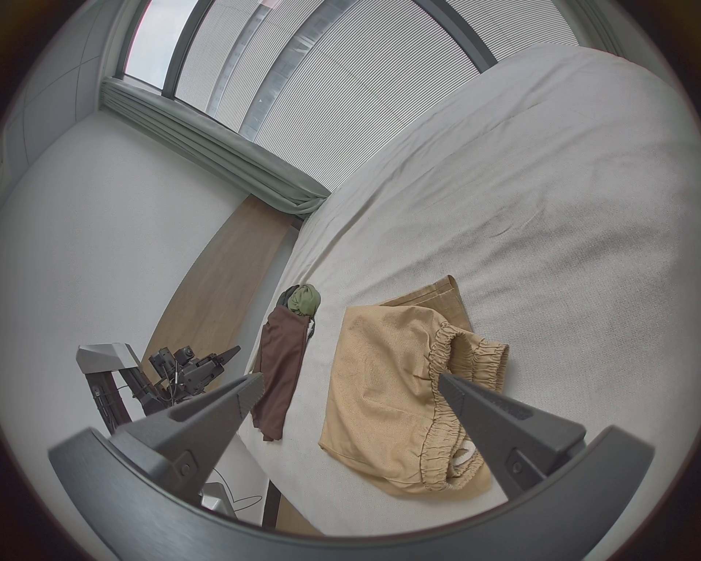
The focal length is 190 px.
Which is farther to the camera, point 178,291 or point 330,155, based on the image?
point 330,155

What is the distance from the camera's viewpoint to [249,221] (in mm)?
1167

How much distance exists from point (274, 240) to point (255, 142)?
2.393 ft

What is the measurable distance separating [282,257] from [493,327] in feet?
4.176

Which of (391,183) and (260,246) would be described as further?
(260,246)

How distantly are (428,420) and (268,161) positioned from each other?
1.452 metres

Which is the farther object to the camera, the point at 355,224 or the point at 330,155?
the point at 330,155

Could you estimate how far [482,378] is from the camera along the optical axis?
140 mm

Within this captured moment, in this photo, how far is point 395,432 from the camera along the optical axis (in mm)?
158

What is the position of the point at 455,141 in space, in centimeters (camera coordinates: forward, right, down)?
(39.1, 28.2, -37.0)

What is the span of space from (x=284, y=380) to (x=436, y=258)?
18.28 inches

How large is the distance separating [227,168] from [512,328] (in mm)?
1582

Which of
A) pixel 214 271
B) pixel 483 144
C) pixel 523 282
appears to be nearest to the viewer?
pixel 523 282

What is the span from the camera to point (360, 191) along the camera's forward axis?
0.774m

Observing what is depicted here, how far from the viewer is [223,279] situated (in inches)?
36.79

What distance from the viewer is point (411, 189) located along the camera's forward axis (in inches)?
17.59

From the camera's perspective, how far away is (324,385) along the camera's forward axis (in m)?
0.348

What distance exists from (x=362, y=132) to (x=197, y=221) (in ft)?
3.854

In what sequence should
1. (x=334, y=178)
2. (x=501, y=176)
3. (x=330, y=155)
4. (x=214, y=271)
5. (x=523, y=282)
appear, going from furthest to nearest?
(x=334, y=178)
(x=330, y=155)
(x=214, y=271)
(x=501, y=176)
(x=523, y=282)

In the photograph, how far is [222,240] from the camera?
100.9 cm

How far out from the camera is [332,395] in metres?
0.241

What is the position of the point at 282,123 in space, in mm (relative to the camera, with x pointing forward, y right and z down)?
(964, -436, -1015)

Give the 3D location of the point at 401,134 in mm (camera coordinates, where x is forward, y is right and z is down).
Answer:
(812, 269, -758)
